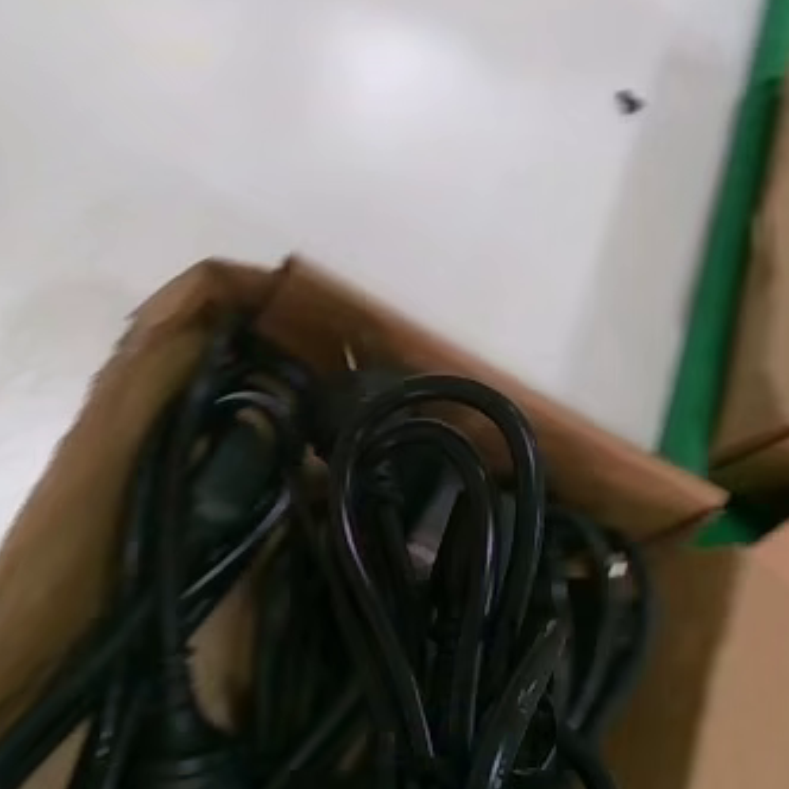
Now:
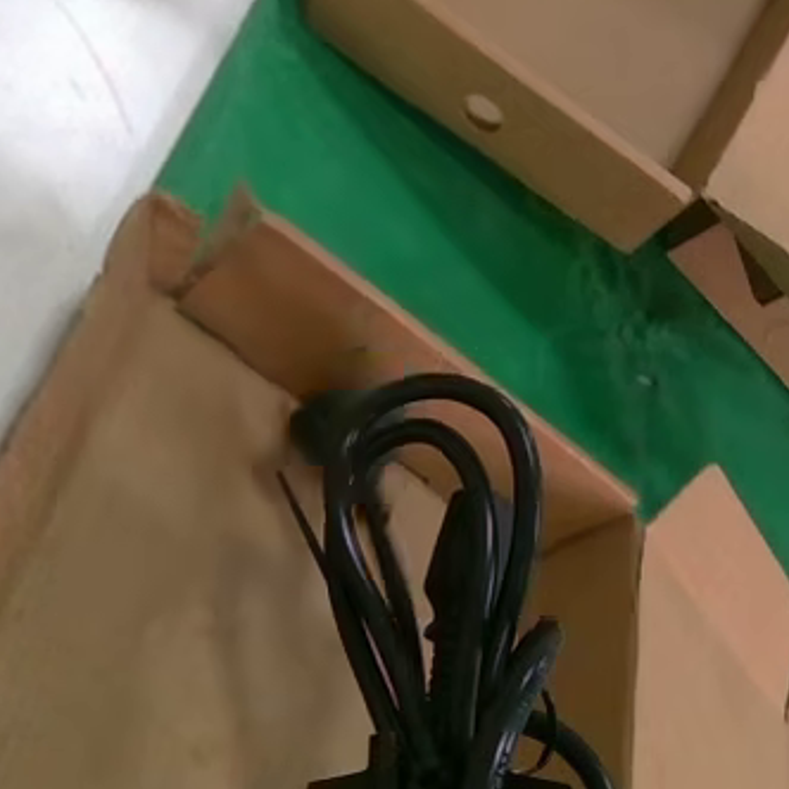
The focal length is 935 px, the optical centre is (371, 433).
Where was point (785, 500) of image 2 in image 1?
out of view
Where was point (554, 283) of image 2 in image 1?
out of view
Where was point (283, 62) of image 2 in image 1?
out of view
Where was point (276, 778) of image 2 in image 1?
out of view
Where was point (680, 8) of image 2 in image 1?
out of view
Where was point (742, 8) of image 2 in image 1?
out of view
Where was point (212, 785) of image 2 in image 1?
out of view
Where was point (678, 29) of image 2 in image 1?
out of view
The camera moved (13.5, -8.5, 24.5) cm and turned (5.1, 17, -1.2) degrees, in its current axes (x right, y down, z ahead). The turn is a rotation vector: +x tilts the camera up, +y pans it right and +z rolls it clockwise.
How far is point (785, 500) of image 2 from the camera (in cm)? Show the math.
Same point in image 1: out of view, so can't triangulate
Depth ~ 53.5 cm
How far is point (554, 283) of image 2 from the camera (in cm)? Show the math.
Same point in image 1: out of view, so can't triangulate
Depth ~ 46.2 cm
